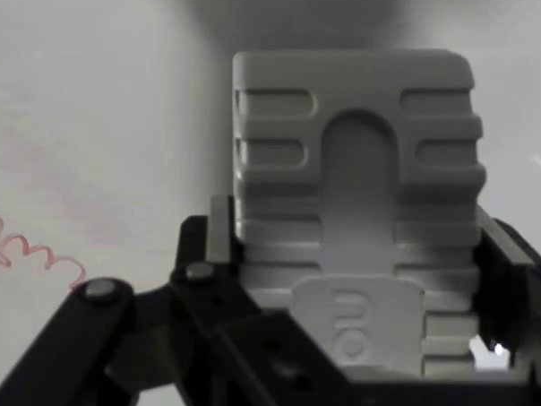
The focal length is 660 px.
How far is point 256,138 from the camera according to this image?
0.144 metres

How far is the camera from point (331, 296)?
0.147 meters

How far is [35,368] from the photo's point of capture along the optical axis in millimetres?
100

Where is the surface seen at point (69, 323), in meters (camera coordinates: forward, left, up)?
(0.112, 0.035, -0.021)

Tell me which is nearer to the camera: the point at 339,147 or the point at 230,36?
the point at 339,147

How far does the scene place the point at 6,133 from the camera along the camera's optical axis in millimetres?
256

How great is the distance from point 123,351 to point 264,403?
38 millimetres

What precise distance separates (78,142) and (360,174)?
14.3 cm

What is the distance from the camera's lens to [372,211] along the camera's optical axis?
5.86 inches

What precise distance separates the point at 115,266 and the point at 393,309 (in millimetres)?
153

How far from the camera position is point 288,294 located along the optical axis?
146 mm

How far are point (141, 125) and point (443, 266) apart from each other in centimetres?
13.9

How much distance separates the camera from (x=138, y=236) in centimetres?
26.5

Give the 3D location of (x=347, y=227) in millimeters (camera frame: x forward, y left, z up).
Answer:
(148, -17, -5)

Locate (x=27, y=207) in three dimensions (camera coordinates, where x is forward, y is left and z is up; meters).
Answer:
(0.266, 0.101, -0.002)

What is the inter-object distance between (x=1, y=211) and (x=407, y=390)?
21.7 cm

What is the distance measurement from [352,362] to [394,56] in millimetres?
70

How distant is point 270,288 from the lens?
148mm

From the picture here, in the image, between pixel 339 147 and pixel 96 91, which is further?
pixel 96 91

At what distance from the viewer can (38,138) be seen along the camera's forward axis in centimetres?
25.5

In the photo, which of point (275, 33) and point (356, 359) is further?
point (275, 33)
